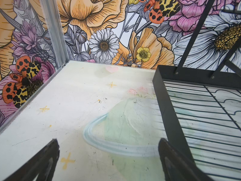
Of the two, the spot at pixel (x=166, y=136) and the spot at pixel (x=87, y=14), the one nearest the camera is the spot at pixel (x=166, y=136).
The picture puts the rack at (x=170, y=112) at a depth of 20.2 cm.
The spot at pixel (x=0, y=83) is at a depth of 21.7 cm.
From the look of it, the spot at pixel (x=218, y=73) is 31.5 cm from the camera.
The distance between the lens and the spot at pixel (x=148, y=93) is 31.8 cm.
